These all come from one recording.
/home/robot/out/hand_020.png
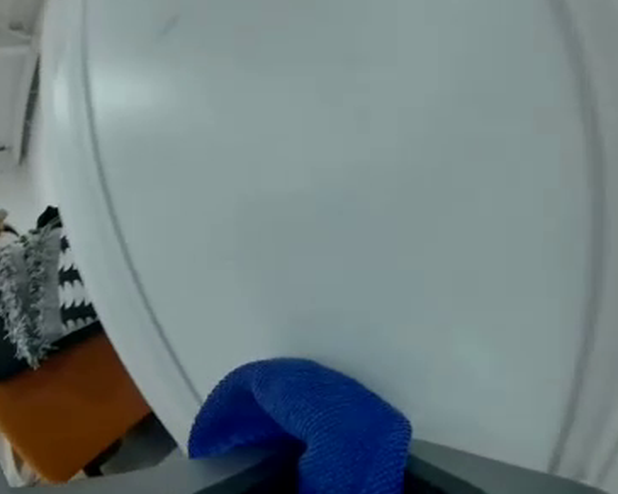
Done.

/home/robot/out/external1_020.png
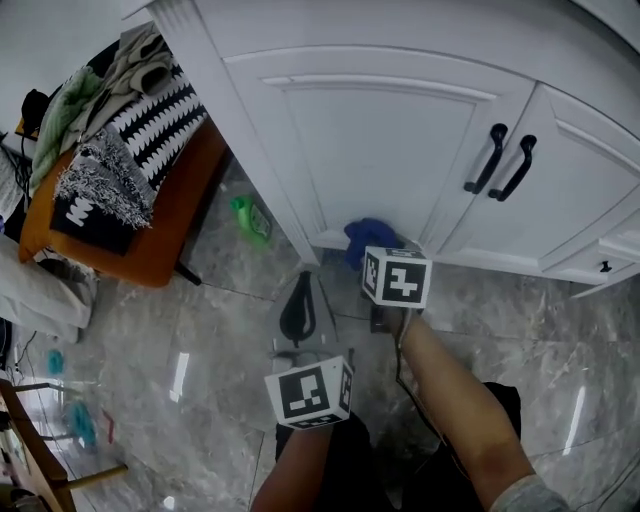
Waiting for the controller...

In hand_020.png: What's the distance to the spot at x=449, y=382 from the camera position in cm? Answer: approx. 6.4 centimeters
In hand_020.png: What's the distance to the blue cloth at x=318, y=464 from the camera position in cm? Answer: approx. 5.9 centimeters
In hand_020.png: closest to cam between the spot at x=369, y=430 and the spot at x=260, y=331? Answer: the spot at x=369, y=430
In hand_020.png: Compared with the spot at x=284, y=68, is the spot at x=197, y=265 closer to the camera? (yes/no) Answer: no
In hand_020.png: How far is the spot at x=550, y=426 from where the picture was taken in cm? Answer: approx. 4.9 centimeters
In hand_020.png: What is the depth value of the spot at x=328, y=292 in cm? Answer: approx. 7.7 centimeters
